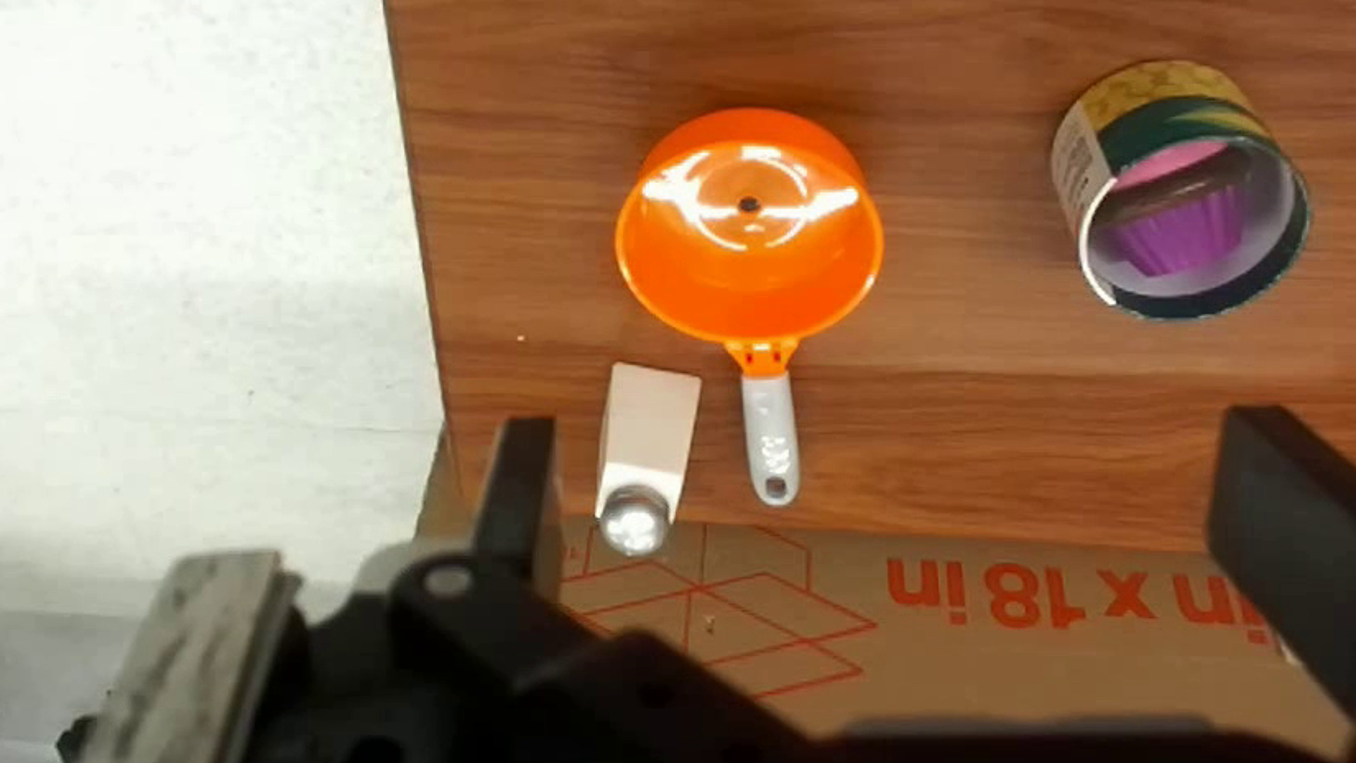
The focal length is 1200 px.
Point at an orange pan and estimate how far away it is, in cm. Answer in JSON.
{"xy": [745, 222], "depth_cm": 42.7}
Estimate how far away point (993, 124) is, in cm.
40.9
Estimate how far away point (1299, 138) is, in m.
0.40
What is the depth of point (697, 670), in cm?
9.4
